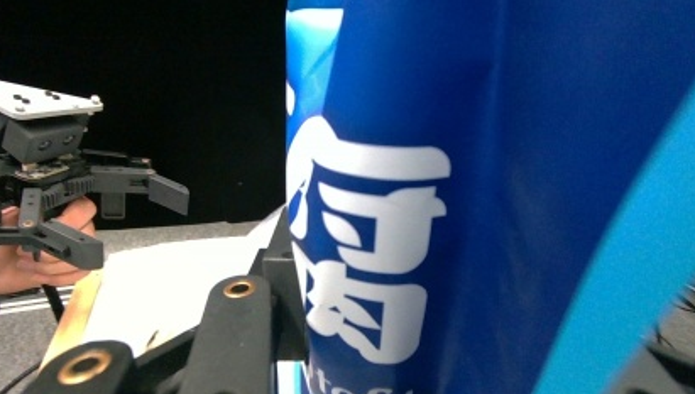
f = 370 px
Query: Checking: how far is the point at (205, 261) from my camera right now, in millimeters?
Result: 414 millimeters.
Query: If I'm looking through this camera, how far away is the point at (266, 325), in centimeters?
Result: 6 centimeters.
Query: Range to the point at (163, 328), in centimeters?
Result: 34 centimeters.
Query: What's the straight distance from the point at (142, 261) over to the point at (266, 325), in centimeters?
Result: 41 centimeters.
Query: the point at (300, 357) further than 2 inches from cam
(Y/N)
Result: Y.
